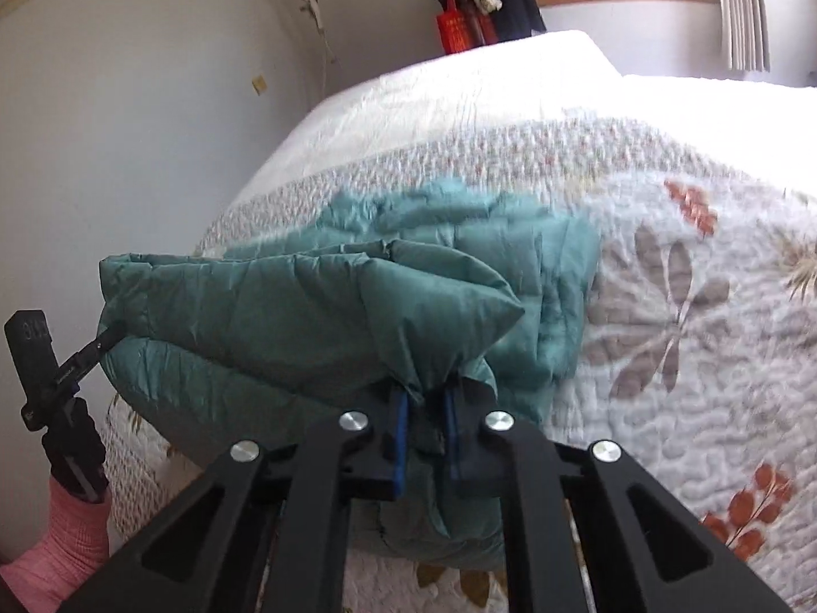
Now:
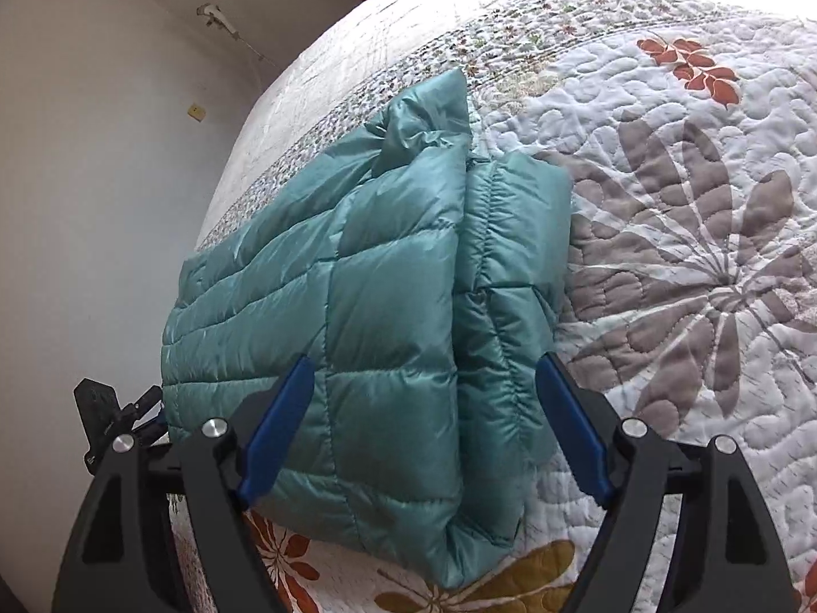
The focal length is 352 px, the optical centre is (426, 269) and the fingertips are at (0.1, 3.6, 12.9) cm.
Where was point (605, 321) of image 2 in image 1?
[605, 328]
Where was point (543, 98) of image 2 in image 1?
[593, 197]
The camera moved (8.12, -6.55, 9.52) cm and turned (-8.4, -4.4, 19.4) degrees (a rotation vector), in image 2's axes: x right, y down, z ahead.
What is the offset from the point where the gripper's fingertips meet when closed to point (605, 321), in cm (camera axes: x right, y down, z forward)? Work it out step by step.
Match in image 1: (605, 328)
Lens distortion: noticeable, but triangulation still works here
Without the rotation = (605, 328) rotated by (8.4, 4.4, -19.4) degrees = (641, 208)
Disparity in y = 208 - 321 = -113 px
Pixels from centre = 208 - 269 = -61 px
Depth = (focal length * move down - pixels from centre * move ahead) / disparity = (352 * (-6.55) - (-61) * 9.52) / (-113) = (-2305.6 - (-580.72)) / (-113) = -1724.88 / (-113) = 15.3 cm
Right of the camera ~ 8.6 cm
Down from the camera ~ 2.5 cm
From the fingertips = (right, down, depth) - fingertips = (8.6, 2.5, 15.3) - (0.1, 3.6, 12.9) = (8.5, -1.1, 2.4) cm
If I closed now, would that point be between the fingertips? no
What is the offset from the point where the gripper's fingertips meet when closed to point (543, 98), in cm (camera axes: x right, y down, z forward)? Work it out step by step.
Match in image 1: (593, 197)
Lens distortion: too large to triangulate
Depth by eye ~ 22.1 cm
Right of the camera ~ 8.4 cm
Down from the camera ~ -12.2 cm
From the fingertips = (right, down, depth) - fingertips = (8.4, -12.2, 22.1) - (0.1, 3.6, 12.9) = (8.3, -15.8, 9.2) cm
If I closed now, would that point be between the fingertips? no
